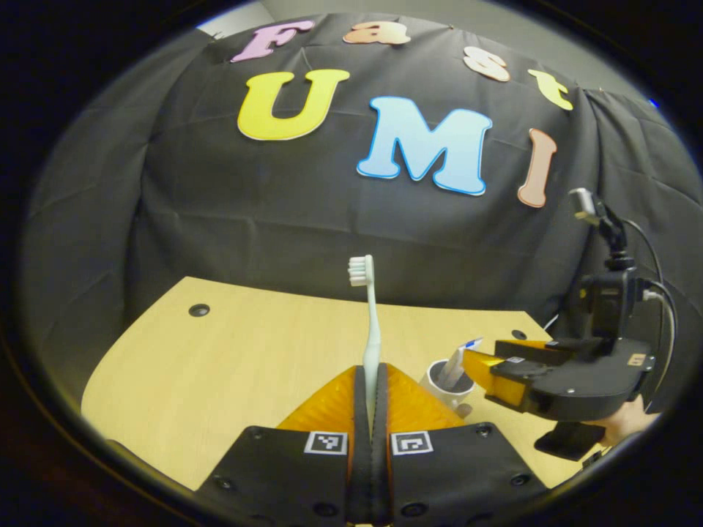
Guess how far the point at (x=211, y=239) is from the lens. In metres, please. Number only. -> 0.744
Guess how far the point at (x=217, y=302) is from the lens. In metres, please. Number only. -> 0.616
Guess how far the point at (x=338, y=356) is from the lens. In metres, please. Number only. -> 0.496
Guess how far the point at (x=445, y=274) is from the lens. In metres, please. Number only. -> 0.779
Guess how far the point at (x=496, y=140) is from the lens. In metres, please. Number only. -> 0.608
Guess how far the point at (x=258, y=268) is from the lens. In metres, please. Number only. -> 0.777
